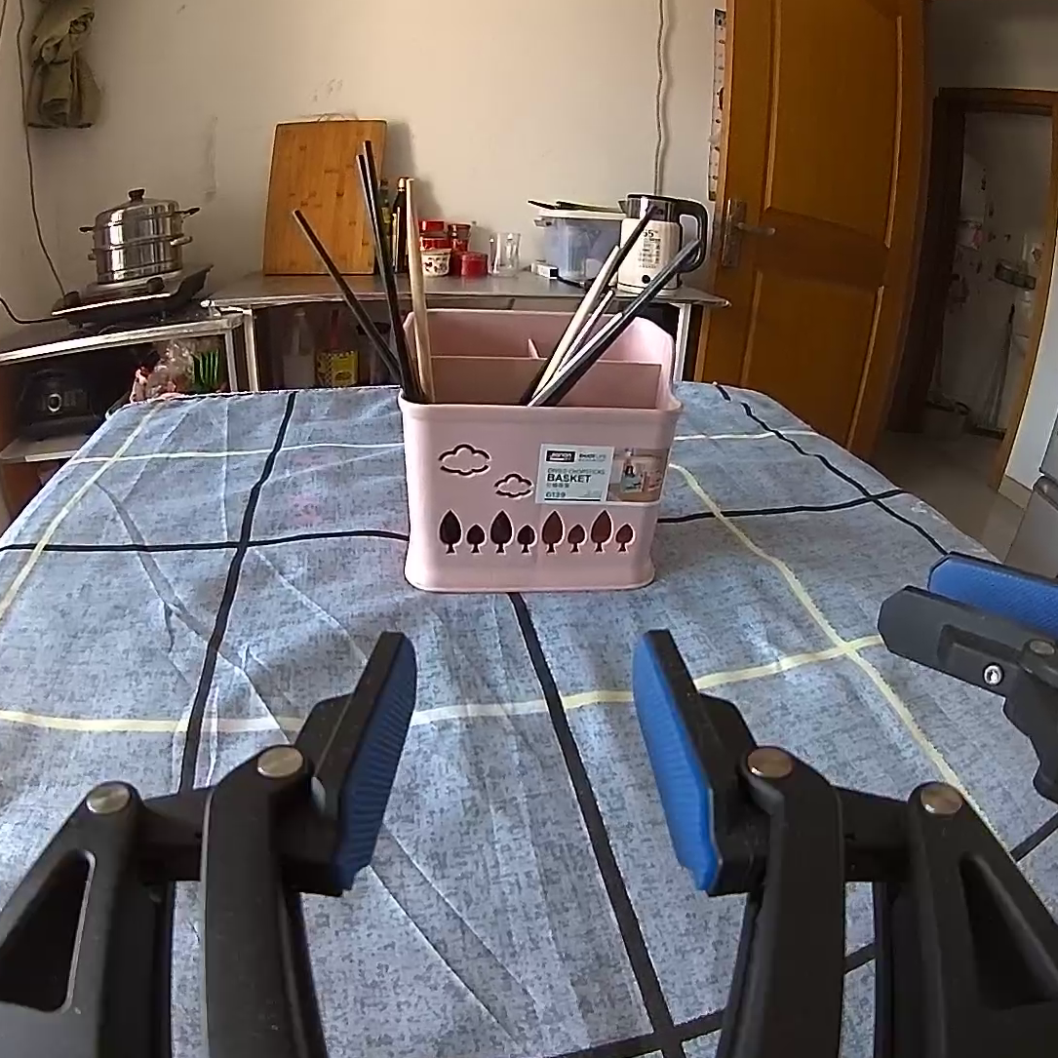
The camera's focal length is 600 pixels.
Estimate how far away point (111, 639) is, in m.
0.262
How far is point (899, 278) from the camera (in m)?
1.569
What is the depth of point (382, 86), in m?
1.343
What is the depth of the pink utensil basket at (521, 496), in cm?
31.4
